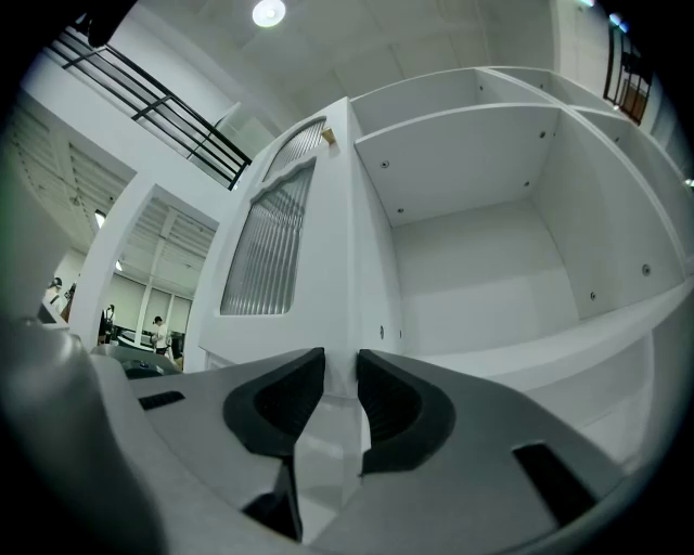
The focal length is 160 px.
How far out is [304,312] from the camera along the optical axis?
5.36 inches

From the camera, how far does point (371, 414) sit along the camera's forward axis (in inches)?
3.36

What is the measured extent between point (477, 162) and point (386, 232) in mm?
222

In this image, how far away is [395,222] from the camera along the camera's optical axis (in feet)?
1.275

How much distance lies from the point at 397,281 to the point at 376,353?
0.257 meters

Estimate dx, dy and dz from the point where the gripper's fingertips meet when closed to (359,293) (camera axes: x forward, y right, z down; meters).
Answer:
(0.027, 0.020, -0.036)

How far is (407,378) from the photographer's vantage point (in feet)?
0.215

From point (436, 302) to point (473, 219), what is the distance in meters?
0.217

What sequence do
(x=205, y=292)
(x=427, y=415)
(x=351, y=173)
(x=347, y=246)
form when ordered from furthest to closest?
(x=205, y=292) → (x=351, y=173) → (x=347, y=246) → (x=427, y=415)

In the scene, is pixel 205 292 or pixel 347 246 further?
pixel 205 292

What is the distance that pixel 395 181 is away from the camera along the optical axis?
27.9cm

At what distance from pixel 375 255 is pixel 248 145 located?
449.8 centimetres

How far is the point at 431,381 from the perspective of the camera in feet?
0.200

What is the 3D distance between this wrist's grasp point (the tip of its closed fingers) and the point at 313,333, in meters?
0.027

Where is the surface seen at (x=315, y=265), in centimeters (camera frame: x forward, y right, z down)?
(14.5, -2.6, -0.7)

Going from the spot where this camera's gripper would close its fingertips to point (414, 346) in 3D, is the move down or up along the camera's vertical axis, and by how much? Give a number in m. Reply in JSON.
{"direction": "down", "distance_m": 0.094}

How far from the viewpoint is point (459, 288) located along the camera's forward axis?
290 mm

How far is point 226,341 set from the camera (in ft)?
0.569

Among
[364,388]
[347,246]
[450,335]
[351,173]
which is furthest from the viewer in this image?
[450,335]

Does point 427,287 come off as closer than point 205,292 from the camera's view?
Yes

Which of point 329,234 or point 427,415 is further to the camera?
point 329,234

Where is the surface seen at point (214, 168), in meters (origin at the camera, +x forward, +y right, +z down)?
(1.538, -1.632, -1.315)

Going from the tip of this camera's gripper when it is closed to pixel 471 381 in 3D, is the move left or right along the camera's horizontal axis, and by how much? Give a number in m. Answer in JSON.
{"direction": "right", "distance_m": 0.065}

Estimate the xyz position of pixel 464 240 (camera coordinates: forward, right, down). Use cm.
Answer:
(31.3, 26.8, -7.3)

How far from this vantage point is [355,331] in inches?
4.64

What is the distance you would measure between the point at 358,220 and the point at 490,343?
0.320m

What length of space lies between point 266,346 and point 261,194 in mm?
295
